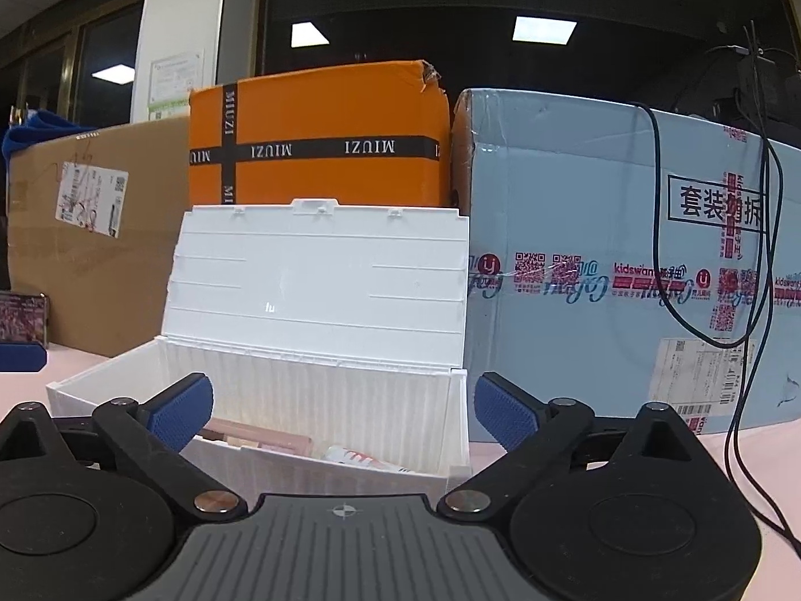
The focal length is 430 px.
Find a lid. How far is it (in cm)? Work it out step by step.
Position in the image: (326, 278)
Edge pixels: (311, 355), (323, 200)
Span in pixels = sqrt((323 - 311)^2 + (355 - 200)^2) = 155 px
Physical span: about 10.3 cm
Depth = focal length * physical span / span in pixels = 430 * 10.3 / 155 = 28.6 cm
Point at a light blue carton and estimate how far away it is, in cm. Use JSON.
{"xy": [553, 177], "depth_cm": 28.5}
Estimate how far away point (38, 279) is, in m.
0.498
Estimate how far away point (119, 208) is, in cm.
43.7
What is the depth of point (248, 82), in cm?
30.9
